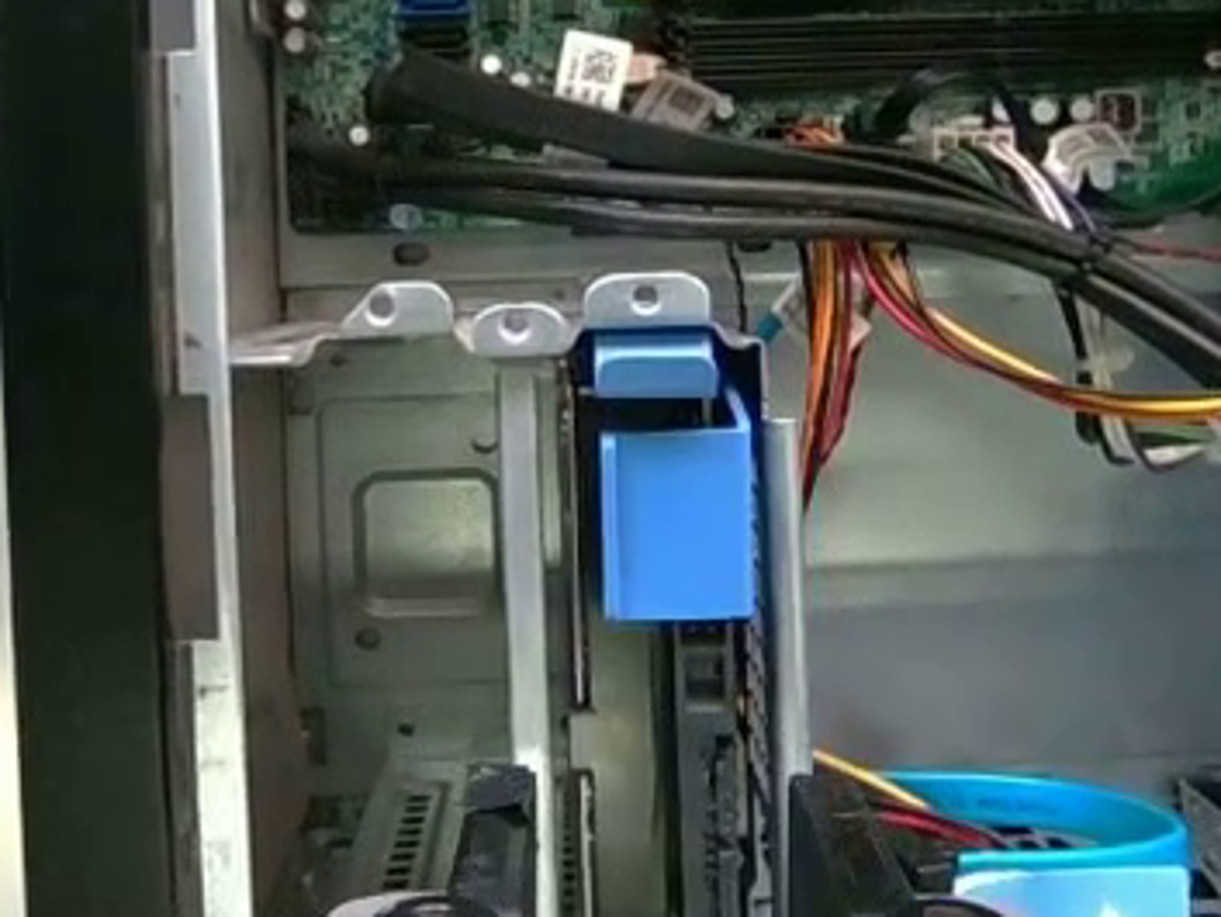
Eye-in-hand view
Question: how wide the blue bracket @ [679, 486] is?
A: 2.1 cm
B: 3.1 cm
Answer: A

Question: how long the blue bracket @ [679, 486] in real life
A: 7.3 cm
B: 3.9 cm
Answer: B

